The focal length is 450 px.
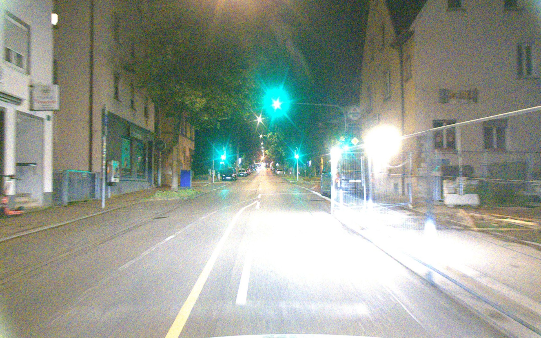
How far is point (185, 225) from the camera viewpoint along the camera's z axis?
1300 centimetres

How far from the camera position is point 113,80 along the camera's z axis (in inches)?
944

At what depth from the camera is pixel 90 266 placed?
7.58 meters

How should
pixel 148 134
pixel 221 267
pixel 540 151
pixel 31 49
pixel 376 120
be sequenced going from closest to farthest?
1. pixel 221 267
2. pixel 31 49
3. pixel 540 151
4. pixel 376 120
5. pixel 148 134

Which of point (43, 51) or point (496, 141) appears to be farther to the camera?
point (496, 141)

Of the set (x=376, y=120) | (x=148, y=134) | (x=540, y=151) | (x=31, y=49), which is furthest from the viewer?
(x=148, y=134)

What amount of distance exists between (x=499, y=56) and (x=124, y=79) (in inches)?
769

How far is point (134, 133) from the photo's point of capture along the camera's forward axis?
2725 cm

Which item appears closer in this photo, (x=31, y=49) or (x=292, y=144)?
(x=31, y=49)

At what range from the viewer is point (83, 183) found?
20120mm

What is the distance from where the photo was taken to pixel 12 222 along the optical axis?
1303cm

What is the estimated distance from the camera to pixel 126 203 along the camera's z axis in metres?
20.5

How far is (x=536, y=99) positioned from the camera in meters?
21.1

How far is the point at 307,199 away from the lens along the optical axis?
2211 cm

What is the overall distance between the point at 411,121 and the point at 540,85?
603 cm

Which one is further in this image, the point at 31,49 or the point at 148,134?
the point at 148,134

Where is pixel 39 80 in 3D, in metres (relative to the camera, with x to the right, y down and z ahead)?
(-8.33, -2.91, 16.11)

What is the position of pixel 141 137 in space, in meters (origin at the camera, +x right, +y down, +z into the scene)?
(-8.45, -1.76, 28.91)

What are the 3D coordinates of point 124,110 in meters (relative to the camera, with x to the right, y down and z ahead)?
(-8.52, -3.03, 25.84)

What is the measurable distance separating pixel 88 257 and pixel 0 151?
24.8 feet

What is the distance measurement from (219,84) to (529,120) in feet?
52.7

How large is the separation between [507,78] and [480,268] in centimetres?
1694

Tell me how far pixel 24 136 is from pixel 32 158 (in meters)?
0.78
